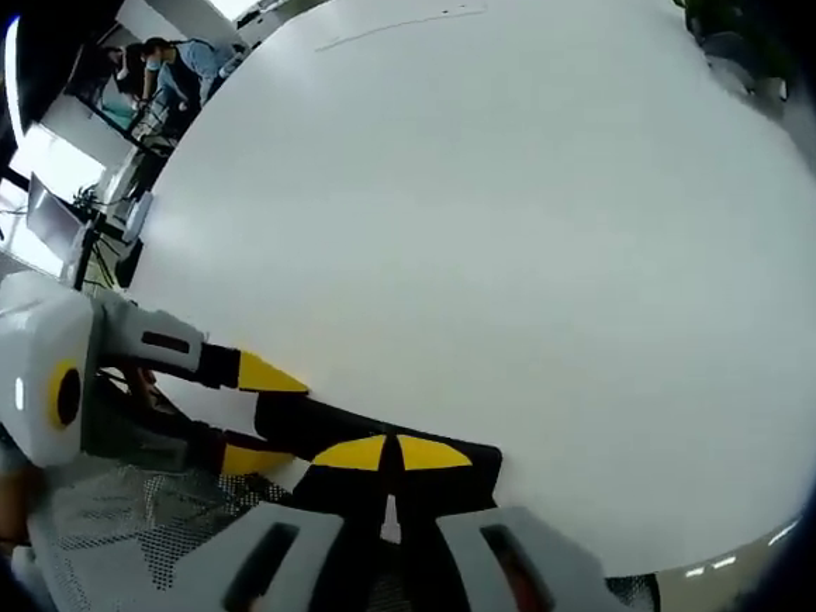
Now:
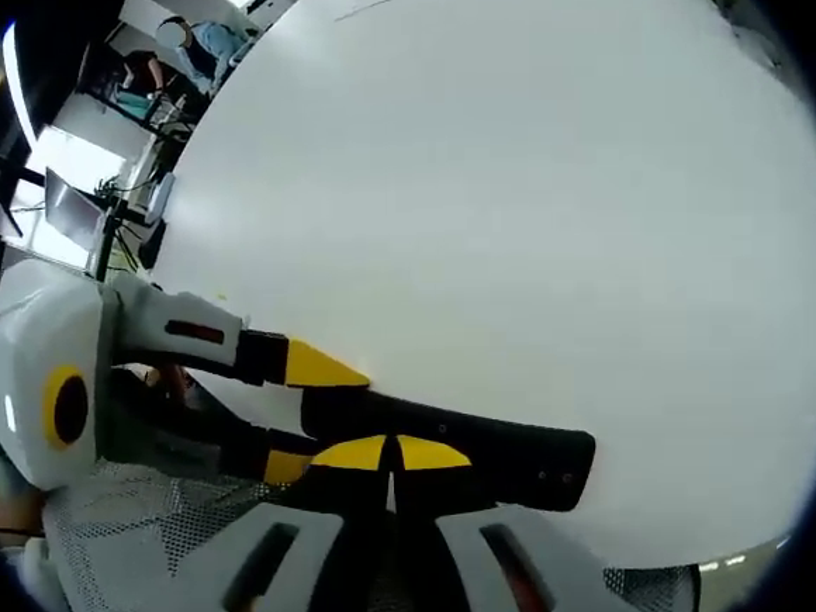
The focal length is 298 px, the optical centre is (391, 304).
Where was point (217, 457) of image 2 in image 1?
[183, 452]
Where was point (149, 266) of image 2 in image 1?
[125, 284]
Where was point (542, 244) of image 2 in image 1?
[466, 269]
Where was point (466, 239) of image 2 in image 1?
[399, 266]
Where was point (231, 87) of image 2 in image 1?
[214, 107]
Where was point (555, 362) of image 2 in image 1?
[473, 374]
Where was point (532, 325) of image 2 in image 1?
[453, 341]
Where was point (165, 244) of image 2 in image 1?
[141, 263]
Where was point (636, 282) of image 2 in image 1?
[556, 301]
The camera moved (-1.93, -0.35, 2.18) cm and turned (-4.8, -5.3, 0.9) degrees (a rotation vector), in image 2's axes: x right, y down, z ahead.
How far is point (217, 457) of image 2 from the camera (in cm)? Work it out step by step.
In image 1: (183, 452)
Lens distortion: too large to triangulate
Depth by eye ≈ 10.8 cm
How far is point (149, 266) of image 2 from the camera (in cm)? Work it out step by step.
In image 1: (125, 284)
Lens distortion: too large to triangulate
Depth by eye ≈ 41.4 cm
